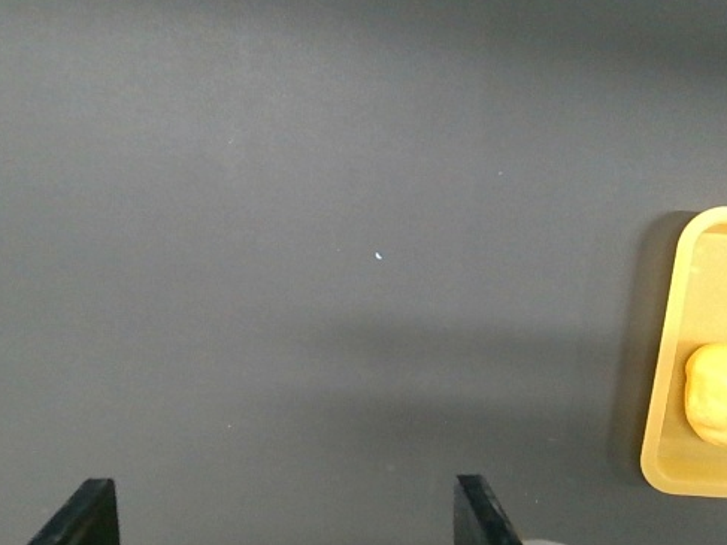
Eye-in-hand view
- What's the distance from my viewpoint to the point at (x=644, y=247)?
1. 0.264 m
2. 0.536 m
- 2. 0.536 m
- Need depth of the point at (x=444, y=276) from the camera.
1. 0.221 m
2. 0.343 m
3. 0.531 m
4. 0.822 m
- 3. 0.531 m
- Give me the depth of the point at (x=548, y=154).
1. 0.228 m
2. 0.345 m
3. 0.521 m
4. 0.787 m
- 3. 0.521 m
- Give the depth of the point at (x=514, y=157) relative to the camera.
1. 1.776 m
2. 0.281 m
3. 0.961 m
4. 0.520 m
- 4. 0.520 m
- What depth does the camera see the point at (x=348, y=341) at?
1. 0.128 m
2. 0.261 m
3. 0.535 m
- 3. 0.535 m
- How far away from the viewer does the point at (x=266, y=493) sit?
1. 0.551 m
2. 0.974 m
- 1. 0.551 m
